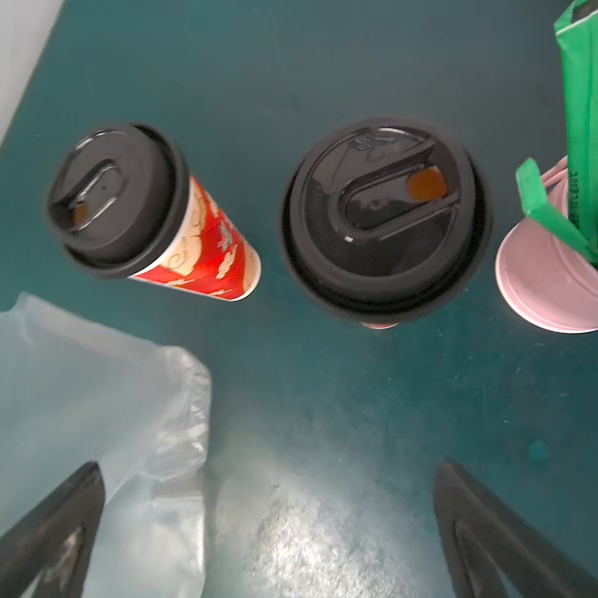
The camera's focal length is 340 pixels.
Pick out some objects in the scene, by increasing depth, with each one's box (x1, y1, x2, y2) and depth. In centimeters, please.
1. paper cup with black lid: [281, 117, 492, 328], 13.4 cm
2. paper cup with black lid: [45, 123, 261, 301], 17.6 cm

